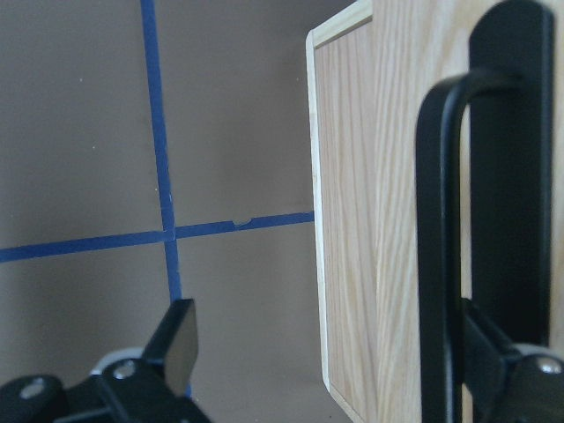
Give me the range from the camera to point (226, 335).
37.2 centimeters

What is the distance between the camera and point (67, 382)?
32.8 centimeters

What's the z-distance of point (233, 135) from the camera?
34.7 centimeters

how far is it point (67, 382) to point (390, 299)
26.9 centimeters

depth of point (463, 326)
12.8 centimeters

Point (143, 296) is how far from the camera?
34.0 centimeters

Next: point (92, 291) or point (390, 299), which is closer to the camera?
Point (390, 299)

